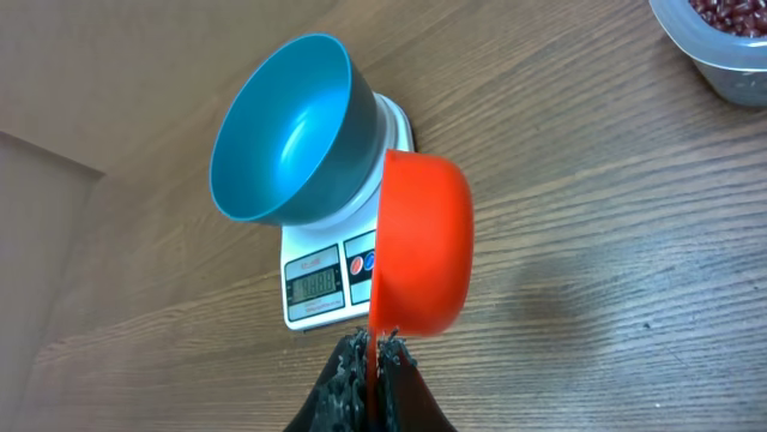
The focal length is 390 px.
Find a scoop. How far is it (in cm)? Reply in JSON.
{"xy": [420, 245], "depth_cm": 10.4}
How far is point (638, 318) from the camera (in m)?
0.215
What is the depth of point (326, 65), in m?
0.340
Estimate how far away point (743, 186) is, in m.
0.208
